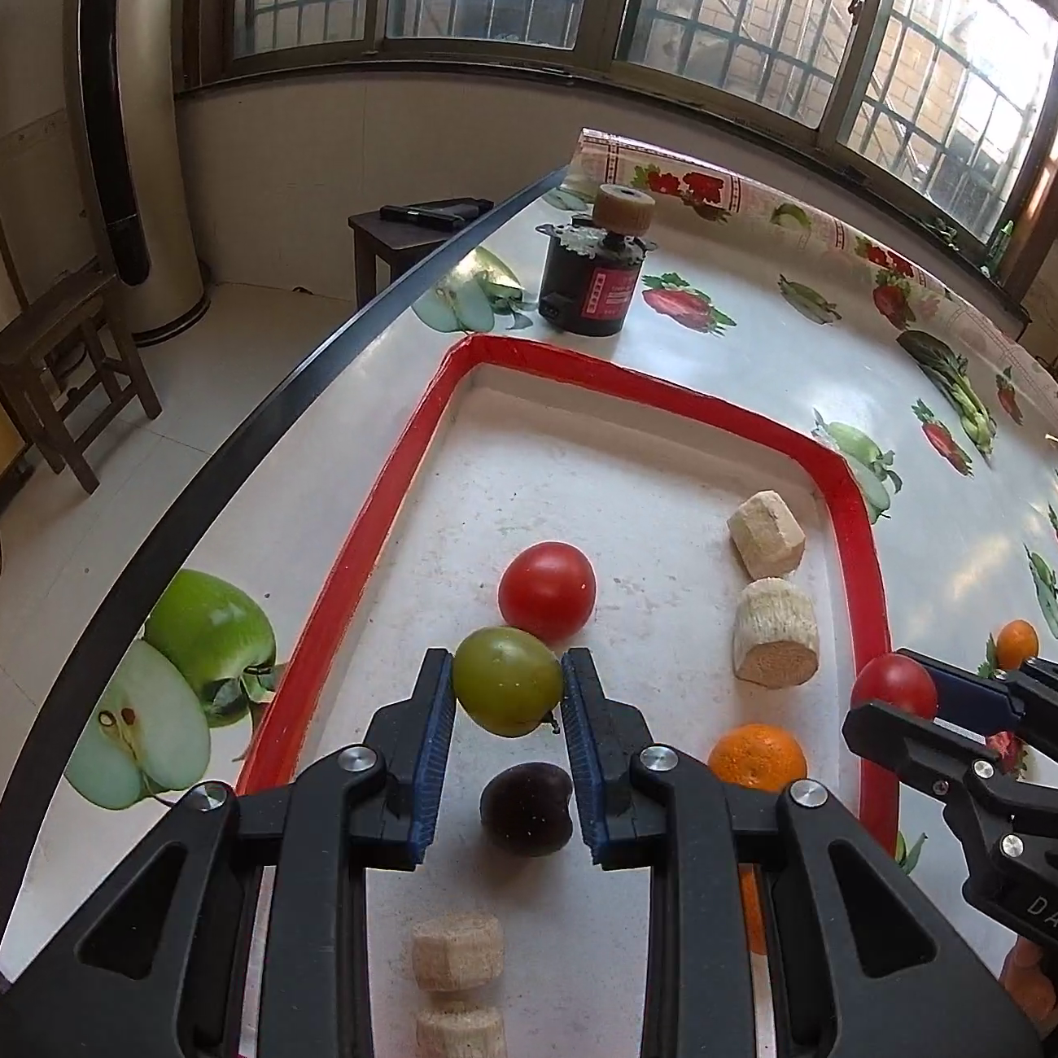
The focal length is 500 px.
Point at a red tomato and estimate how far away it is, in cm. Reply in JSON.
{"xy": [548, 591], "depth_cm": 15.3}
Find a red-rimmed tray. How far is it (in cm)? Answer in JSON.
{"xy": [385, 505], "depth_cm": 16.7}
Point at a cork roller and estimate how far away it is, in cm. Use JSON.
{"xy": [623, 209], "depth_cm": 22.4}
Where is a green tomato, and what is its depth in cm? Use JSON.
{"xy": [507, 680], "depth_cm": 11.0}
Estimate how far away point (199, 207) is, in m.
1.312
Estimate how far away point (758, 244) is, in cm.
42.7
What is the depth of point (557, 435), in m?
0.226
